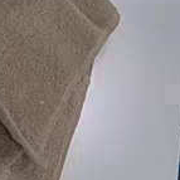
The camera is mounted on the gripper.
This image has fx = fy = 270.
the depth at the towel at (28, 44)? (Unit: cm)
about 26.7 centimeters

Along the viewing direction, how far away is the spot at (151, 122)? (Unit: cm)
about 43.0 centimeters

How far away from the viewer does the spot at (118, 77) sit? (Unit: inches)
about 15.7 inches

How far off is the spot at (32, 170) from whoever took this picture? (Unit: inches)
about 9.8 inches

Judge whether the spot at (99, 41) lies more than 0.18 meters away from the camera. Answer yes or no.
yes

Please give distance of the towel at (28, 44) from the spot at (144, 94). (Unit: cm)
about 22.5 centimeters

